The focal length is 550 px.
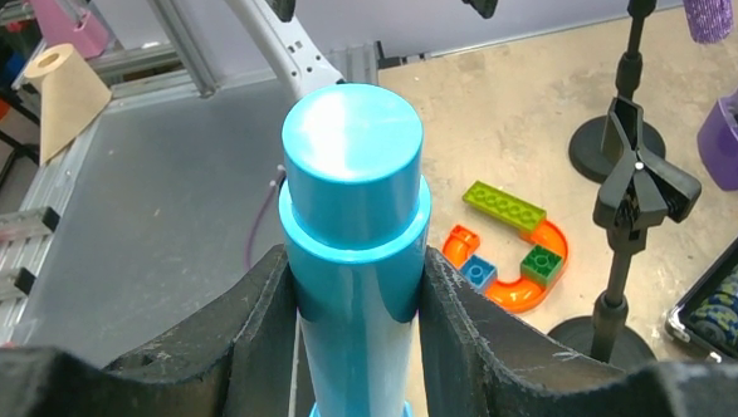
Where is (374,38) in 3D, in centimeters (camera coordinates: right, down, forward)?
(0.8, -28.7, 90.8)

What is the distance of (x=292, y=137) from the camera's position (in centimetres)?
9.4

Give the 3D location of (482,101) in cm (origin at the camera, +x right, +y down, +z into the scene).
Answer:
(16.4, -15.6, 78.8)

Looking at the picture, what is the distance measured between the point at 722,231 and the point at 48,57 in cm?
104.8

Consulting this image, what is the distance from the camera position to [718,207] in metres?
0.600

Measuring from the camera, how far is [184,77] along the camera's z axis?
99.0 cm

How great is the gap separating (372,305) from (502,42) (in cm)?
86.2

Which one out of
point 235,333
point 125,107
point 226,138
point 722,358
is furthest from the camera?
point 125,107

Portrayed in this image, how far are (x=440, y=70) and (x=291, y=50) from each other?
0.322 metres

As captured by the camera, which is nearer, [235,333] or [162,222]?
[235,333]

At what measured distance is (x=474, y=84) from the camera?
811mm

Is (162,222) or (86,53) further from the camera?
(86,53)

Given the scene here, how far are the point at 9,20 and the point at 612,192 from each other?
1.653 meters

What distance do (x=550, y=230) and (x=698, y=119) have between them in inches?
10.17

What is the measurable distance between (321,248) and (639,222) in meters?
0.243

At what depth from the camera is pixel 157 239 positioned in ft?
2.481

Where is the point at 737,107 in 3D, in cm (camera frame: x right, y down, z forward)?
(40.0, -11.0, 58.7)

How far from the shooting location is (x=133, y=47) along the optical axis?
3.743ft

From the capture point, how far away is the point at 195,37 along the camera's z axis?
34.86 inches

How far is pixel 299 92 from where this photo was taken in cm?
61.3

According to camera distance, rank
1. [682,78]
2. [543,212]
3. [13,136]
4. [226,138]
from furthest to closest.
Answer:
1. [13,136]
2. [226,138]
3. [682,78]
4. [543,212]

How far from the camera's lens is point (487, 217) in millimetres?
660
